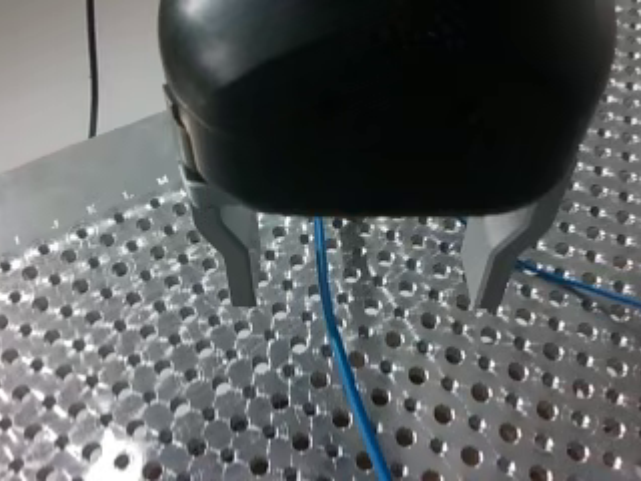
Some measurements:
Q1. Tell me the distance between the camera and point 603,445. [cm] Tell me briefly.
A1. The camera sees point 603,445 at a depth of 25.7 cm.

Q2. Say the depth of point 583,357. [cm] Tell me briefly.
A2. Point 583,357 is at a depth of 27.9 cm.

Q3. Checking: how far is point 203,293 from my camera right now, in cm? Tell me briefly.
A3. The range from the camera to point 203,293 is 30.0 cm.

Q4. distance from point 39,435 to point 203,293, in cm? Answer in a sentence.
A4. Measured point to point, point 39,435 and point 203,293 are 9.5 cm apart.

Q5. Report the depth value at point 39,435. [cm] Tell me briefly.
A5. The depth of point 39,435 is 26.5 cm.

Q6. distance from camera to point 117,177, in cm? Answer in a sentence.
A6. As far as I can tell, point 117,177 is 34.0 cm from the camera.

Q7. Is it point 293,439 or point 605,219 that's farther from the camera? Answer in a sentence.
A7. Of point 293,439 and point 605,219, the one with the larger depth is point 605,219.

